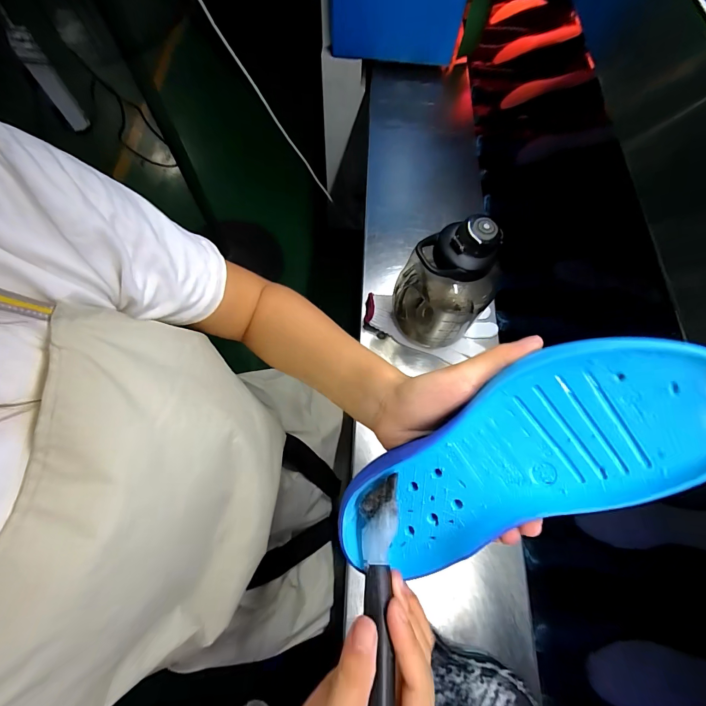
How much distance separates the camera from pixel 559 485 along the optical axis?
0.21 meters

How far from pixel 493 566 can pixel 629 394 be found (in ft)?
1.31

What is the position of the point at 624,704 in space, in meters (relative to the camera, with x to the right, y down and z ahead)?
(0.338, 0.436, 0.455)

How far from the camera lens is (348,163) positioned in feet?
3.85

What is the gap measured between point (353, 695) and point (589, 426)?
19.0 cm

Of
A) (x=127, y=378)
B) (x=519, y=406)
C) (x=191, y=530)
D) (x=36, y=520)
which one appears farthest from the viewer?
(x=191, y=530)

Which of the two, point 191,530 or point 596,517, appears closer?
point 191,530

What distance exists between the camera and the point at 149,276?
0.23 meters

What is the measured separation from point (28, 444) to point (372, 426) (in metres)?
0.19

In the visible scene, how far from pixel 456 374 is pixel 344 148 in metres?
1.16

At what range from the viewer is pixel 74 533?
16.5cm

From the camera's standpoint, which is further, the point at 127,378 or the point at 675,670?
the point at 675,670

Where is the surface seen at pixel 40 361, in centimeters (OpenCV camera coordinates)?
(-14.7, 0.4, 17.1)

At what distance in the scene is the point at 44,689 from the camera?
0.17m

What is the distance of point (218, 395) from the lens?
27.1 cm

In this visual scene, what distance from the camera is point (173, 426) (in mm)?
210

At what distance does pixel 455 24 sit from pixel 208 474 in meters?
1.16

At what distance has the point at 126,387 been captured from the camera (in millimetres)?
193

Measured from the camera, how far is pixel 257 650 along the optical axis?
1.413 feet

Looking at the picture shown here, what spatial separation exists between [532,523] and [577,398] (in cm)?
7.7

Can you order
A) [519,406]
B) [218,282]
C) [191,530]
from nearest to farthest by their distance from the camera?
1. [519,406]
2. [191,530]
3. [218,282]

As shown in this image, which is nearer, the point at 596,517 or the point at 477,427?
the point at 477,427

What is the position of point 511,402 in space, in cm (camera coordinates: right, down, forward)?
(9.6, 3.0, 21.8)
